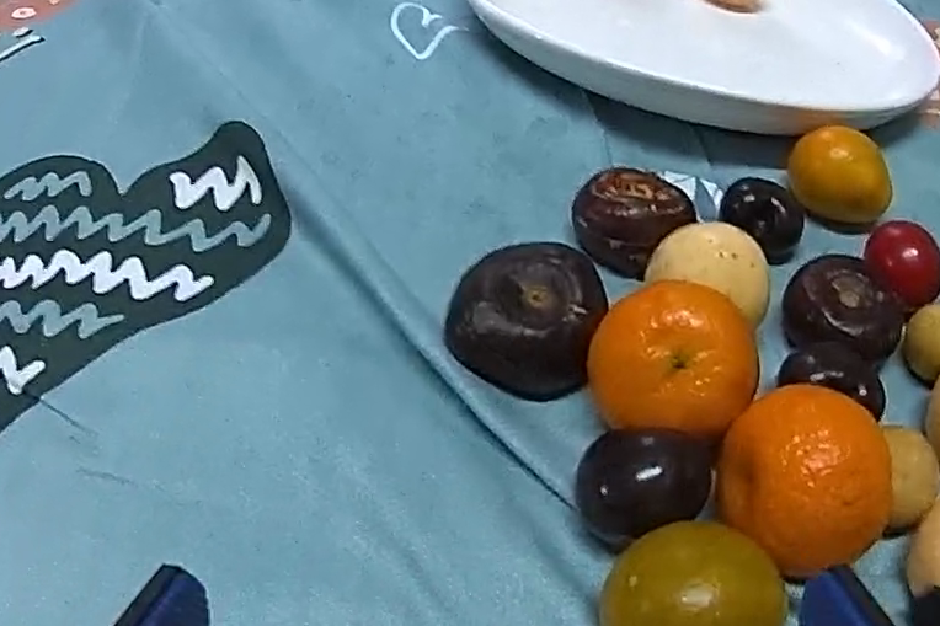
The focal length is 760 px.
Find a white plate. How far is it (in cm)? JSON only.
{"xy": [824, 51], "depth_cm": 36.2}
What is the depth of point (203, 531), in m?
0.18
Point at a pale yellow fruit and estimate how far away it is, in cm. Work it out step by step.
Position in the image: (716, 256)
Edge pixels: (662, 242), (769, 286)
Apparent span = √((769 − 662)² + (286 − 242)²) = 116 px
Real span ≈ 3.4 cm
Depth = focal length × real span / apparent span = 760 × 3.4 / 116 = 22.3 cm
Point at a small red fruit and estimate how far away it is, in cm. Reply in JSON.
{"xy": [901, 251], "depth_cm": 22.8}
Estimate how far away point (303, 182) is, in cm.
26.7
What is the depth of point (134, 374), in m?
0.21
